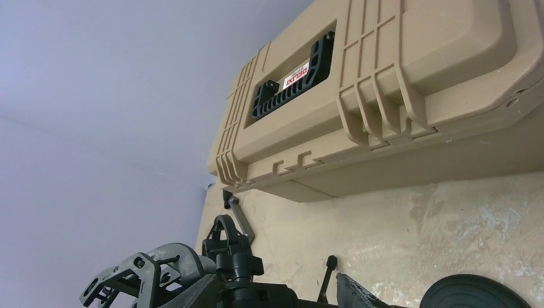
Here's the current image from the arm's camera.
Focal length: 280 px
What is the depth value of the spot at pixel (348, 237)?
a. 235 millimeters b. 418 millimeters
b.

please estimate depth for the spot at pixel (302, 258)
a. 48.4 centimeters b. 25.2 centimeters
a.

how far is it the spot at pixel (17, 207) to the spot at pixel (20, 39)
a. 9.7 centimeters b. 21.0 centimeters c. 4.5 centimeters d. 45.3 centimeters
d.

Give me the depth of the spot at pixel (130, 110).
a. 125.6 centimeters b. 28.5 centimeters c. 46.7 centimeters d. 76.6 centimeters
d.

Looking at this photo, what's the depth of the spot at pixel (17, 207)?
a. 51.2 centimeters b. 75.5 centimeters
b.

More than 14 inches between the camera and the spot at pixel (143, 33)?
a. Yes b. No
a.

